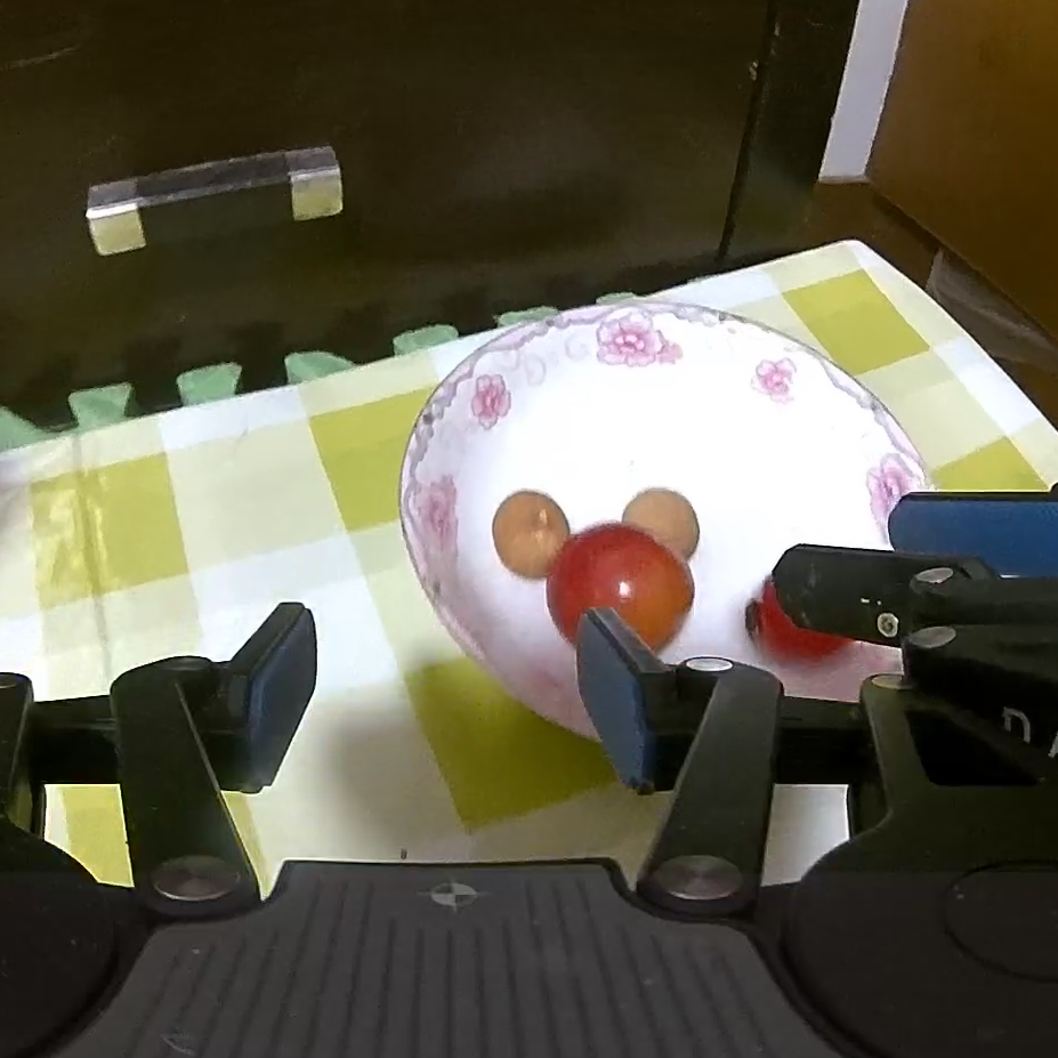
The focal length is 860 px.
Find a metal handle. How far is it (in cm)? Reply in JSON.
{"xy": [260, 191], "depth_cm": 28.6}
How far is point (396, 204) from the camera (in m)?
0.324
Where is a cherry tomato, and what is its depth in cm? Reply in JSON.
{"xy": [610, 566], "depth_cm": 23.3}
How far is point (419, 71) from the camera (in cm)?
29.0
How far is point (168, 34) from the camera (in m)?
0.252
